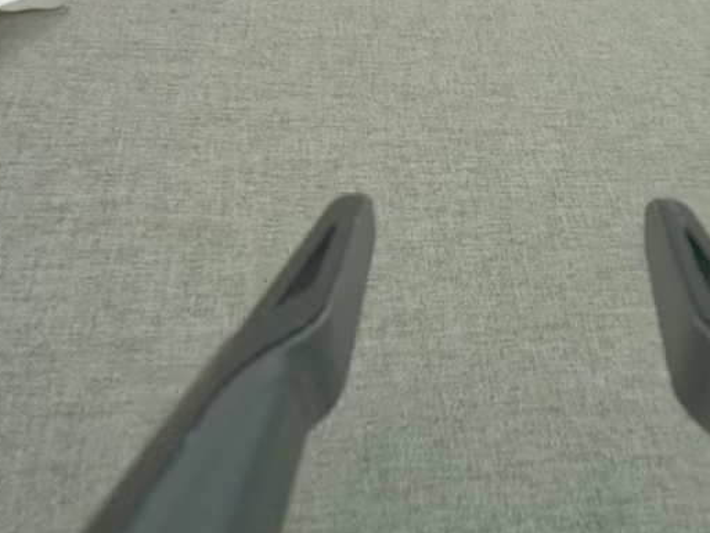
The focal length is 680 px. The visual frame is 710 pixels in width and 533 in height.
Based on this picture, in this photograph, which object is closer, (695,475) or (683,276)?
(683,276)

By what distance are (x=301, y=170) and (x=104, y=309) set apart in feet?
0.192

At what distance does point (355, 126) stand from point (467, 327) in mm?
72

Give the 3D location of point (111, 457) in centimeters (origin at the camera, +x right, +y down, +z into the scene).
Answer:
(-4.7, 3.7, 14.8)

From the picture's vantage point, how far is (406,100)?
8.13 inches

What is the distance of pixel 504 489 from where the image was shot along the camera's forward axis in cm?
14.5

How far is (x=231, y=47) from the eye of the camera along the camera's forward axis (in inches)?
8.62

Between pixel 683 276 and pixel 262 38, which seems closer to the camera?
pixel 683 276

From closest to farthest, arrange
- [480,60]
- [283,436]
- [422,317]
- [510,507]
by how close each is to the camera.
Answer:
1. [283,436]
2. [510,507]
3. [422,317]
4. [480,60]

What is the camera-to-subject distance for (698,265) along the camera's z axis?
85 mm

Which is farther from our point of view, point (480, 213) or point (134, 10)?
point (134, 10)

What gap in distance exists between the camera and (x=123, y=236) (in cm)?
17.6

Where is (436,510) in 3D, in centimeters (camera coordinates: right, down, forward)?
(1.7, 4.9, 14.3)

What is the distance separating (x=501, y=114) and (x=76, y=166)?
11.9 centimetres

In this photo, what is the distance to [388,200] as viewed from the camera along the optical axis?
0.603 feet

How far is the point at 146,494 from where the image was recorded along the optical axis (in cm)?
6.9

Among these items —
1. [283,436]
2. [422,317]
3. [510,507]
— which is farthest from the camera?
[422,317]

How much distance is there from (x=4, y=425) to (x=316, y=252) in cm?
8.9

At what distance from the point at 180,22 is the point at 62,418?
0.433 ft

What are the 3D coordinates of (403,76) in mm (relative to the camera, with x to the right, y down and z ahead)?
(15, -61, 213)

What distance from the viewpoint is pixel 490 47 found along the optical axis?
0.225 metres

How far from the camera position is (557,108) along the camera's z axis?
0.207 m
